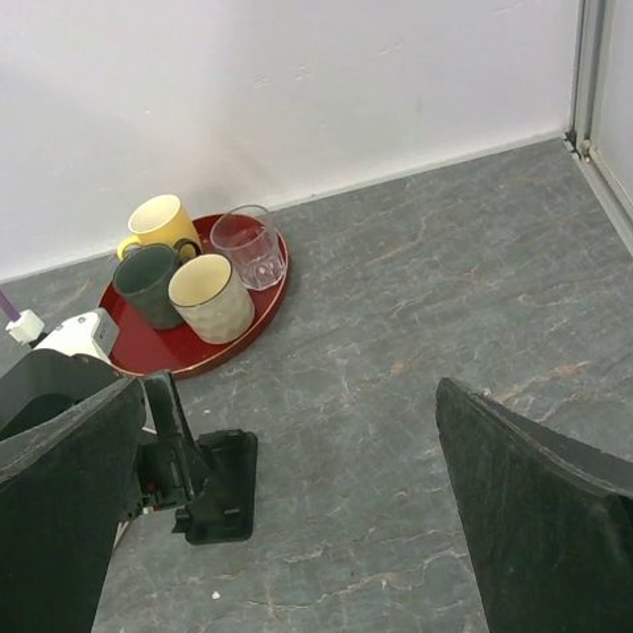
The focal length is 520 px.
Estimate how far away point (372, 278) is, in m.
0.661
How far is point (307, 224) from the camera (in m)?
0.771
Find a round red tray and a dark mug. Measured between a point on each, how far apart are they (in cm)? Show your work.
Round red tray: pixel (145, 350), depth ≈ 70.7 cm
Dark mug: pixel (145, 271), depth ≈ 69.5 cm
Offset in the image plane ≈ 10.8 cm
Depth offset = 70.7 − 69.5 = 1.2 cm
Total distance = √(offset in the image plane² + depth offset²) = √(10.8² + 1.2²) = 10.9 cm
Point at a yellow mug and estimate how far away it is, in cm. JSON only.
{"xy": [160, 220], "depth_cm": 72.5}
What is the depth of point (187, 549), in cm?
51.2
